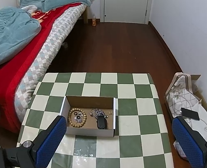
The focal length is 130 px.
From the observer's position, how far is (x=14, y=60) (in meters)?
0.650

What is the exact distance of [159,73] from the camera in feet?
4.166

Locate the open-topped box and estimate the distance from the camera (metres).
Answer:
(90, 131), 0.376 metres

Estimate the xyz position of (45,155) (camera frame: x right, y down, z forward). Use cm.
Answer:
(-4.3, 5.0, 7.2)

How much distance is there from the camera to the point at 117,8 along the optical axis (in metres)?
2.014

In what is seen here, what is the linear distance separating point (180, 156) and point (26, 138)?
0.933 meters

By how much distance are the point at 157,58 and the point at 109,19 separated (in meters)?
1.317

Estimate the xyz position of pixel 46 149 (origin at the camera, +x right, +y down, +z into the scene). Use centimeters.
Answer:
(-4.2, 4.6, 7.5)

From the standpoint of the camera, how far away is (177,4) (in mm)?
1077

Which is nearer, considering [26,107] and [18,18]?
[26,107]

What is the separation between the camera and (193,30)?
2.880 feet

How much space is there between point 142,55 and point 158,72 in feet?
1.113

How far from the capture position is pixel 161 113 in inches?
18.10

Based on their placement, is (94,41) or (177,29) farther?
(94,41)

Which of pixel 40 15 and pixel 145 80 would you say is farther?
pixel 40 15

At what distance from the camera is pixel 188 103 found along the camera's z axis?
2.504 ft

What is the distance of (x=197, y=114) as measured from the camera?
68.8cm

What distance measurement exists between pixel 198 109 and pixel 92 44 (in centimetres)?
146.5
